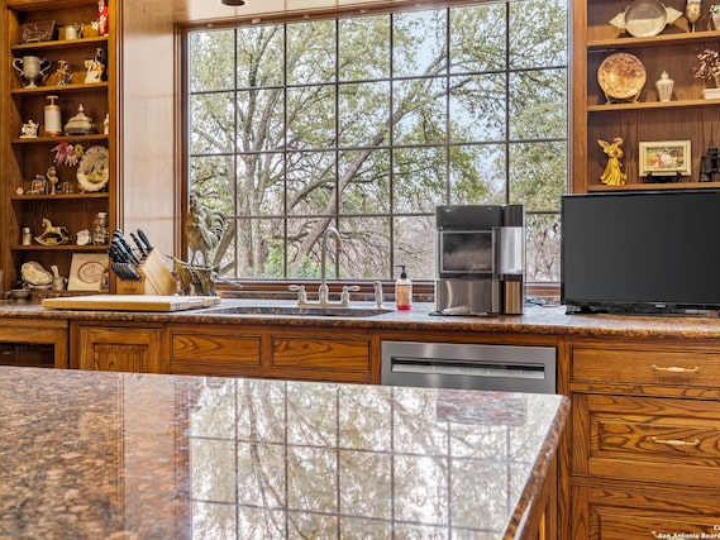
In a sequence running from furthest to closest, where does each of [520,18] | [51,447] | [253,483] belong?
[520,18] → [51,447] → [253,483]

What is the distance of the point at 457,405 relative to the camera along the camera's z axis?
40.9 inches

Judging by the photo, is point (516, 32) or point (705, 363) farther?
point (516, 32)

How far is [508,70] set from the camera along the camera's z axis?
3268 millimetres

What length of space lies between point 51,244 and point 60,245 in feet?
0.29

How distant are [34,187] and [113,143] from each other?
0.57m

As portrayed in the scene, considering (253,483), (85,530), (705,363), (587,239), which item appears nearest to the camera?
(85,530)

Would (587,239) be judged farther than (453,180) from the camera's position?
No

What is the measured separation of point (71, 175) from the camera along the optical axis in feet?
12.0

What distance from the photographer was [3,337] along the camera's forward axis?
9.73 feet

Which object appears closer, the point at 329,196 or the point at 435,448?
the point at 435,448

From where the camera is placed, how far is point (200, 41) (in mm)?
3752

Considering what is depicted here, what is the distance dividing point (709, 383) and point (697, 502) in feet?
1.24

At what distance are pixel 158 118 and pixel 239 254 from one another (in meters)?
0.83

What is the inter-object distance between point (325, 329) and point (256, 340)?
289 millimetres

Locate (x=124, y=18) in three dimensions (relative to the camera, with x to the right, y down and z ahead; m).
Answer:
(-1.16, -1.24, 3.40)

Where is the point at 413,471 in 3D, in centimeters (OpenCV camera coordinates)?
(5, 20, 69)

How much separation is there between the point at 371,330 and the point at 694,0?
1.89m

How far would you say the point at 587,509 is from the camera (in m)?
2.29

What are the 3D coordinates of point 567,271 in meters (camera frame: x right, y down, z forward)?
(0.80, 0.00, 2.65)

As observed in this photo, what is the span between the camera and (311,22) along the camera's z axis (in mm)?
3571

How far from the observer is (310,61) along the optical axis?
141 inches

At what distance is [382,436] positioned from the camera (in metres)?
0.84
